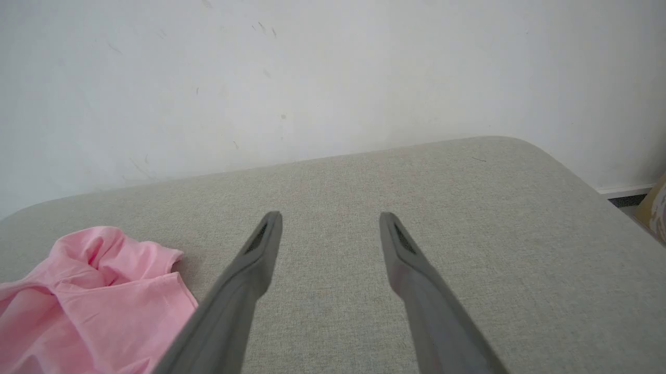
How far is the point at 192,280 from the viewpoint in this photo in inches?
10.50

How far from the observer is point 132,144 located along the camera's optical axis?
580 mm

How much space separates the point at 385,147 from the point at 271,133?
256 mm

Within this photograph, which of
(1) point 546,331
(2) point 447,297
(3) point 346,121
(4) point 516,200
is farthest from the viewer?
(3) point 346,121

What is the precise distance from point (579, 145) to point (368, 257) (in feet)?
2.120

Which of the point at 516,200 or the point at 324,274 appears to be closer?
the point at 324,274

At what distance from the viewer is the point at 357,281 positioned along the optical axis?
0.245 metres

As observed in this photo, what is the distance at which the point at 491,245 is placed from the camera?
0.847ft

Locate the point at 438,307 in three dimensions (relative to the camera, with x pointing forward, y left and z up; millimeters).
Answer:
(68, -29, -33)

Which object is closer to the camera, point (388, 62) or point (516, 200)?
point (516, 200)

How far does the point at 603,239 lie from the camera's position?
0.251 m

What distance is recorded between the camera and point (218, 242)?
307 millimetres

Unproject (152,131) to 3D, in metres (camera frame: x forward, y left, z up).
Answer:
(0.558, 0.393, 0.122)

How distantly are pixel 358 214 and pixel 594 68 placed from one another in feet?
1.858

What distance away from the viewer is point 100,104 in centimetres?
51.9

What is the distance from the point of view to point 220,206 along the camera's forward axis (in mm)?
370

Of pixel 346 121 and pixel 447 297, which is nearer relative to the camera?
pixel 447 297

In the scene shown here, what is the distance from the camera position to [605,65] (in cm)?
46.3

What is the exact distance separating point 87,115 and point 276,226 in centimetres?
68.7

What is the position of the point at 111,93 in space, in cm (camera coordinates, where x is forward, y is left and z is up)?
(50.3, 44.5, 18.9)

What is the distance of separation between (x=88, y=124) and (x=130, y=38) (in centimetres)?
24.3

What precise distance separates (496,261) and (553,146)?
512 mm

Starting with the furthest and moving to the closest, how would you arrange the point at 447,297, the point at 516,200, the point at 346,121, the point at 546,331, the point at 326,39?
the point at 346,121 → the point at 326,39 → the point at 516,200 → the point at 546,331 → the point at 447,297
